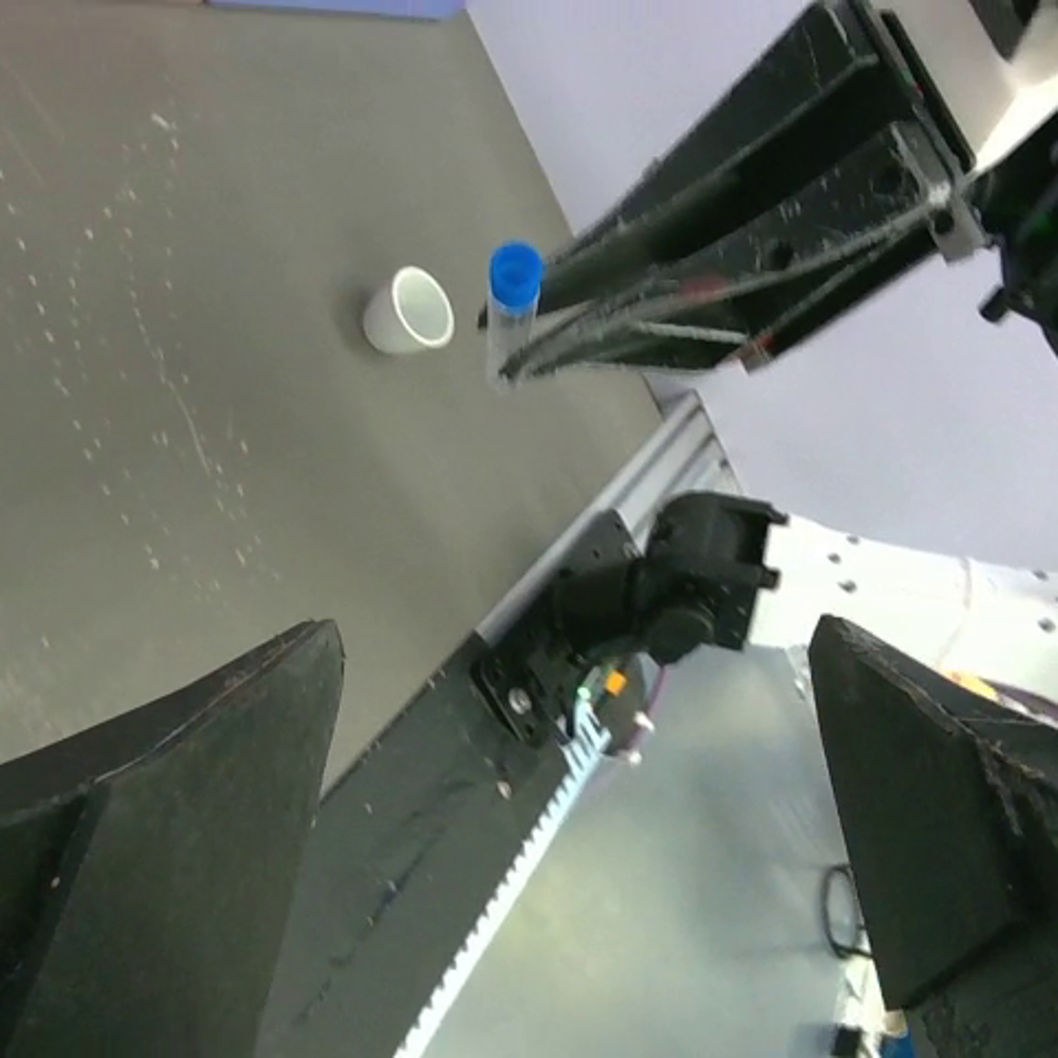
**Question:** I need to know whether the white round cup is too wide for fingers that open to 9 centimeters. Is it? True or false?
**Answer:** False

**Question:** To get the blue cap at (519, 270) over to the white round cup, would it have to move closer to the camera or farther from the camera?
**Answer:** farther

